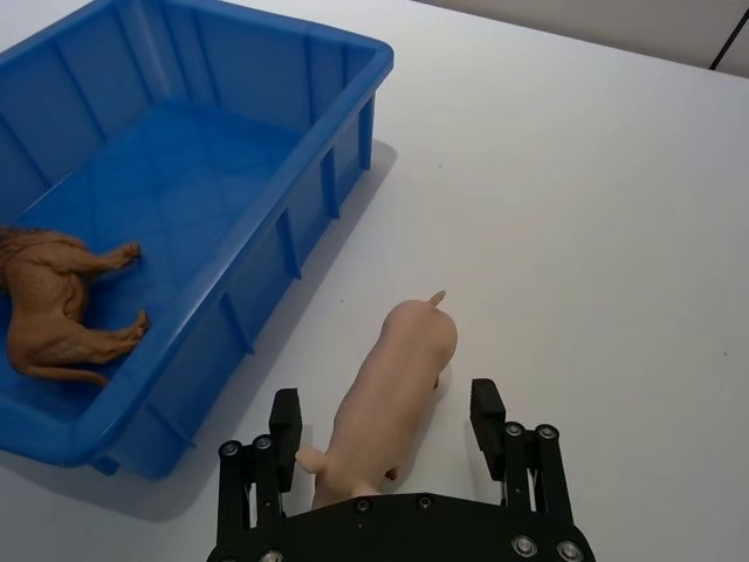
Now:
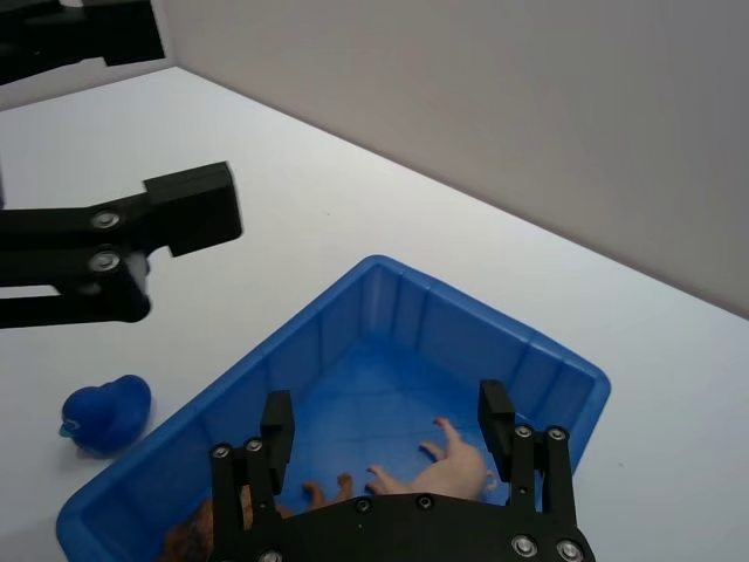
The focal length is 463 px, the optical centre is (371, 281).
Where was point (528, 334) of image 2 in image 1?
[306, 26]
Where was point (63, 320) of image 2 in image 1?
out of view
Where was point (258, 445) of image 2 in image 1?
on the gripper
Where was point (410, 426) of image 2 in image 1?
[212, 170]
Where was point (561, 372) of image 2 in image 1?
[348, 60]
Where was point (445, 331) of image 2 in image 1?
[231, 62]
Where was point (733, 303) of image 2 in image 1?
[560, 23]
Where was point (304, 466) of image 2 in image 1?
[90, 224]
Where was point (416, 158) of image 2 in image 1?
out of view
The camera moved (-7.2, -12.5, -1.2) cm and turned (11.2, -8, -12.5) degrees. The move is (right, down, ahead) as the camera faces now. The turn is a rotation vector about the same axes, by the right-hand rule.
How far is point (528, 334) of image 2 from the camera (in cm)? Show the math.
Match in image 1: (306, 26)
Lens distortion: small
Corrected for the turn = (306, 26) rotated by (-11.2, 8, 12.5) degrees = (416, 133)
Parallax in y = 133 − 334 = -201 px
Pixels from centre = 133 − 281 = -148 px
Depth = (focal length × move down − pixels from centre × move ahead) / parallax = (463 × (-12.5) − (-148) × (-1.2)) / (-201) = (-5787.5 − 177.6) / (-201) = -5965.1 / (-201) = 29.7 cm
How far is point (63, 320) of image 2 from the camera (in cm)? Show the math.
Match in image 1: out of view, so can't triangulate
Depth ≈ 9.6 cm
